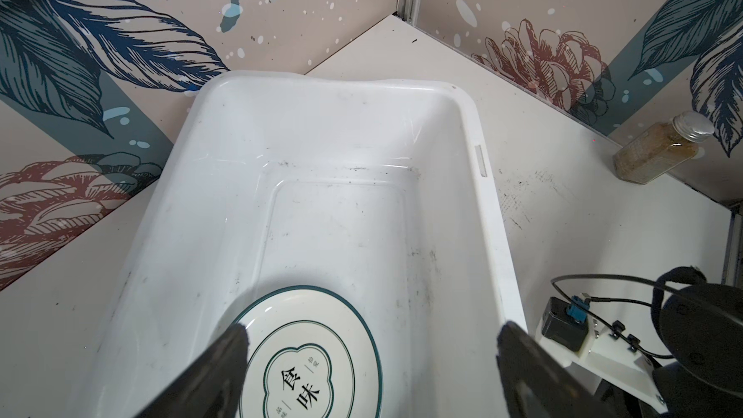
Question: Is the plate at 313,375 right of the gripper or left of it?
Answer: Left, that's it.

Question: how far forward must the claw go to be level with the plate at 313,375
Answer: 0.118 m ahead.

